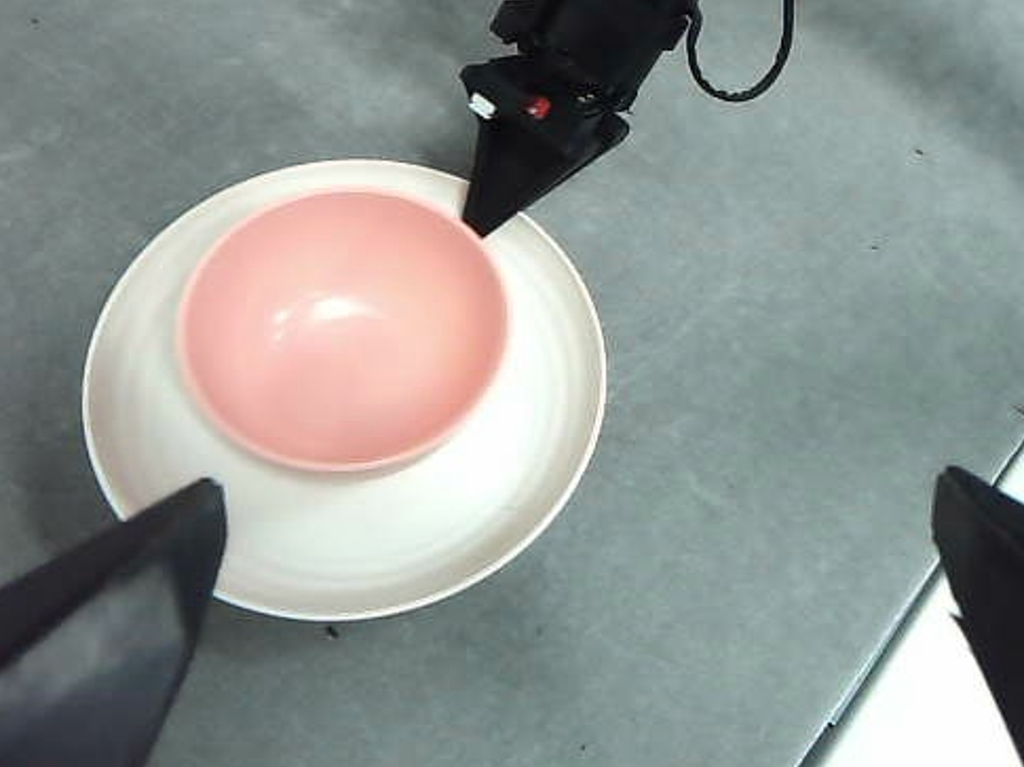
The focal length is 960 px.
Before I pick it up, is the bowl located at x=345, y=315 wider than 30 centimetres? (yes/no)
No.
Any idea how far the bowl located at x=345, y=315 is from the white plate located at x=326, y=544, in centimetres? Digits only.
10.0
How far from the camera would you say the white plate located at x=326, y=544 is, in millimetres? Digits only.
360
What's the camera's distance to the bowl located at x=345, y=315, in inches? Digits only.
16.4
